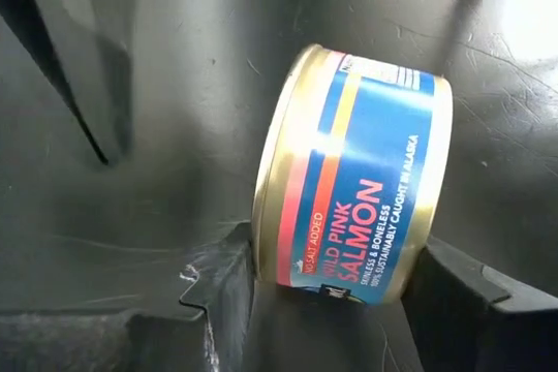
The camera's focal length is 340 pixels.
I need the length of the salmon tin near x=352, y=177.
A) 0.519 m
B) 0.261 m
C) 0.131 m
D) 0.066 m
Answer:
D) 0.066 m
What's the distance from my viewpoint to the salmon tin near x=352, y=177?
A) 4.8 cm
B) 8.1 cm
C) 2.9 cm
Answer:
B) 8.1 cm
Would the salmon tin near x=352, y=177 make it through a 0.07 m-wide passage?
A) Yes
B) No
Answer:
A) Yes
